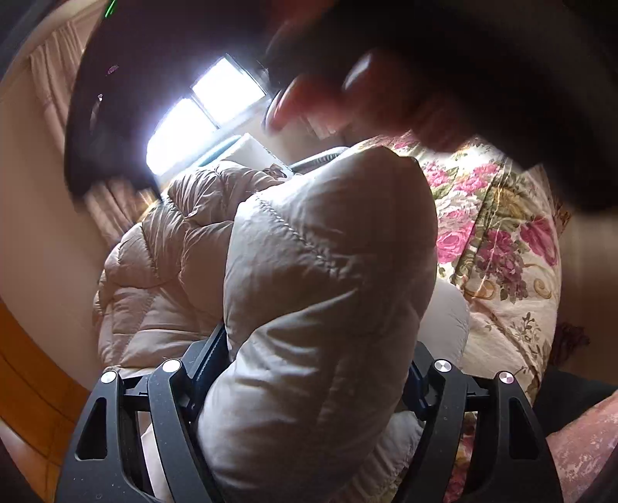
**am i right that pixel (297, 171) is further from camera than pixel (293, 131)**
no

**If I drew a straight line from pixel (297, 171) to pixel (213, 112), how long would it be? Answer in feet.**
3

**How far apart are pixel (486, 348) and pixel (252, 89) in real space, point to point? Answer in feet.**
6

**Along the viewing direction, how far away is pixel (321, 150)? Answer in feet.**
6

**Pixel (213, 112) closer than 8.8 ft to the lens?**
yes

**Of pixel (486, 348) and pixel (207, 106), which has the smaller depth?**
pixel (486, 348)

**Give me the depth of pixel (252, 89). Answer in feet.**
5

